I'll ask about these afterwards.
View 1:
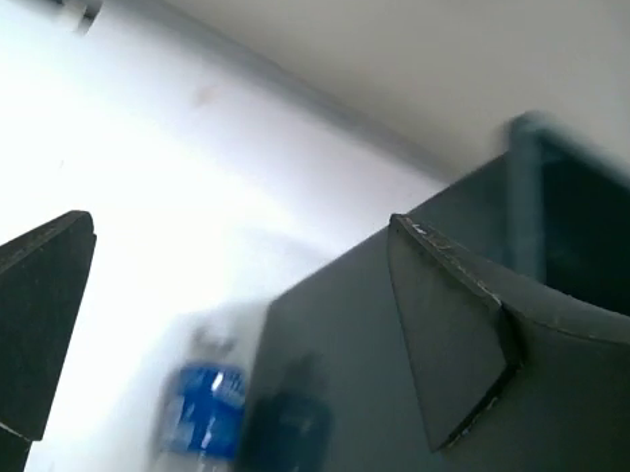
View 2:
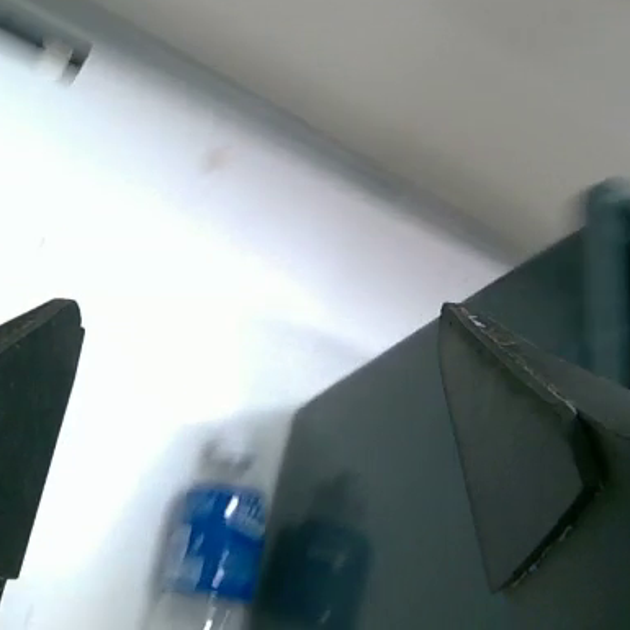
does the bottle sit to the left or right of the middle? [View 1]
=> left
